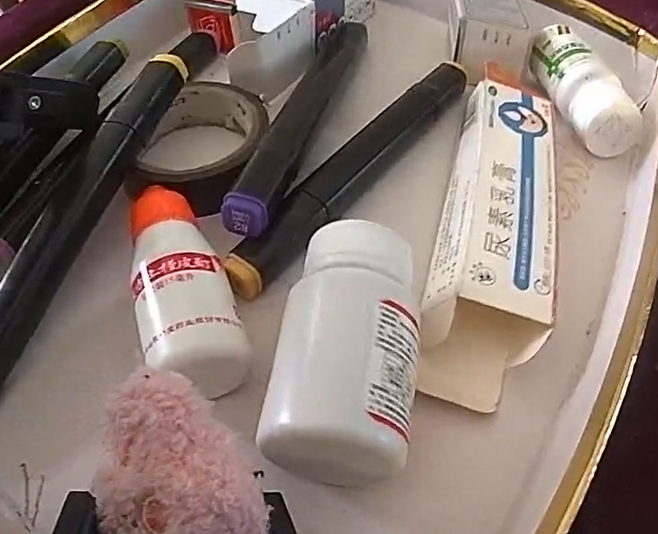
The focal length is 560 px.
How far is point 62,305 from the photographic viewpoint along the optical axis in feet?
0.527

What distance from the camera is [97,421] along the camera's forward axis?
5.44 inches

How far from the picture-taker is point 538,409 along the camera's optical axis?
0.485 ft

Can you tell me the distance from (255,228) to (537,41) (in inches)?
6.53

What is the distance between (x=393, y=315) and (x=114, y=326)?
0.085 meters

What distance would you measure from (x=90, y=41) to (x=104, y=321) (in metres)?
0.135

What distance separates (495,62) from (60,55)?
183mm

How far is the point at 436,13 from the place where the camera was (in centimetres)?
27.3

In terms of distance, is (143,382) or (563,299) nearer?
(143,382)

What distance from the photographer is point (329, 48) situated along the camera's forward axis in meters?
0.227

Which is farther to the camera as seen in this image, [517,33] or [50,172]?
[517,33]

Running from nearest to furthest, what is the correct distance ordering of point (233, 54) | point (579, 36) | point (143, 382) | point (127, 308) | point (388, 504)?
point (143, 382), point (388, 504), point (127, 308), point (233, 54), point (579, 36)

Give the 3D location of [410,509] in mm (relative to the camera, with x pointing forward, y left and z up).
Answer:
(130, -23, -59)

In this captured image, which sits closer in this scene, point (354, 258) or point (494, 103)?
point (354, 258)

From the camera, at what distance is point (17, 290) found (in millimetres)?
143

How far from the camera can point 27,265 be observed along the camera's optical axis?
14.6cm

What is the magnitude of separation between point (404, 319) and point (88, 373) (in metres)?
0.090

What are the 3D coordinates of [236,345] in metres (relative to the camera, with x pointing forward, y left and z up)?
(0.133, 0.022, -0.019)

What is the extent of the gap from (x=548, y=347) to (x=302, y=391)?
8.6 cm

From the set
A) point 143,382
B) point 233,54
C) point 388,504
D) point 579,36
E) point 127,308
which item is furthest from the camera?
point 579,36

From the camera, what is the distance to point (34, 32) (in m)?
0.270

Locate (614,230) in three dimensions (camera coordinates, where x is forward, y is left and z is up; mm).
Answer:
(192, -109, 18)

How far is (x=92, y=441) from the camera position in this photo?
5.31 inches
